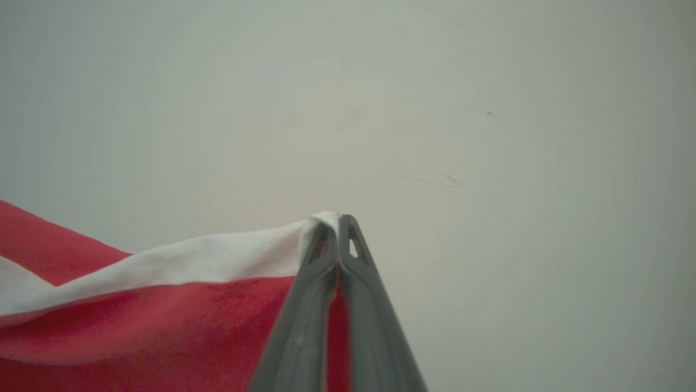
**whats closer to the camera pixel (586, 92) or pixel (472, 65)**
Pixel (586, 92).

**Pixel (472, 65) and pixel (586, 92): distance? Use cm.**
16.5 centimeters.

**distance pixel (467, 65) and pixel (589, 28)
Use cm.**
16.9 centimeters.

**At what distance from the camera does pixel (467, 65) appear? Use cm.**
43.1 centimeters.

**Guess how far pixel (589, 28) is from the lens. Use cm.**
36.2 centimeters.

